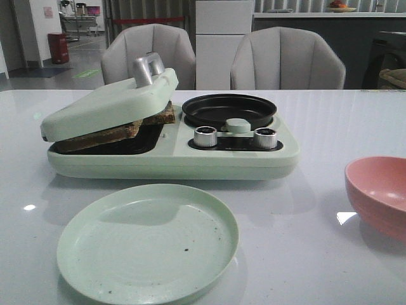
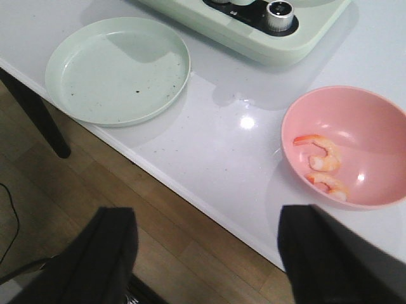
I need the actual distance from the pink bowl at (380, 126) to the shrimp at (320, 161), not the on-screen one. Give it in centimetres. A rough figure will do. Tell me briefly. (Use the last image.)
Best guess: 7 cm.
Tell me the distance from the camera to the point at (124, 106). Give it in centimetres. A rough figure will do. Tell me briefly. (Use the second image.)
Maybe 39 cm.
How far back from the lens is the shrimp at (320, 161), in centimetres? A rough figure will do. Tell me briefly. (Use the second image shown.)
Around 34 cm.
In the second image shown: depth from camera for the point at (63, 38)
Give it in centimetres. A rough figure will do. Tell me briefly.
About 46 cm.
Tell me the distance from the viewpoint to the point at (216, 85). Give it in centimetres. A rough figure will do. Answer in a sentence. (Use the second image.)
It's roughly 41 cm from the lens.
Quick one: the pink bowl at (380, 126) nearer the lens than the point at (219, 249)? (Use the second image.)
yes
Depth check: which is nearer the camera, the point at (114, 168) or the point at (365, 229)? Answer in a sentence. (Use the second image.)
The point at (365, 229) is the nearer one.
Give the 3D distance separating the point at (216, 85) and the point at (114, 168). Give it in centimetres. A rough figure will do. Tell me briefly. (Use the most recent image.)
Close to 90 cm.
